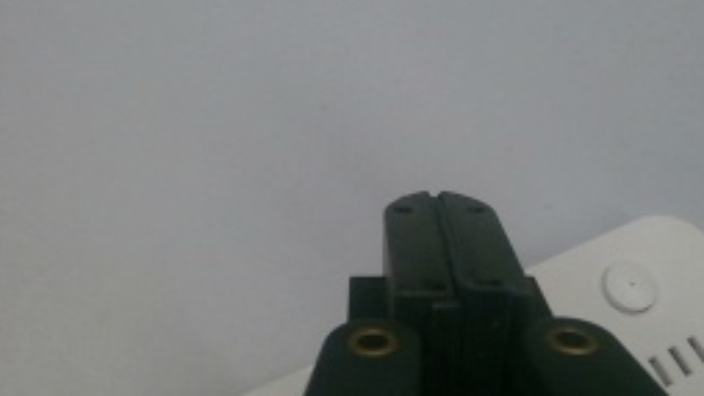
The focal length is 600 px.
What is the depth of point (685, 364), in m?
0.154
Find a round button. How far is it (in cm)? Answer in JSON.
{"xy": [627, 281], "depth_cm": 16.4}
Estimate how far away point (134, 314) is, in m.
0.185
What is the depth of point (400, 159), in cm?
21.8
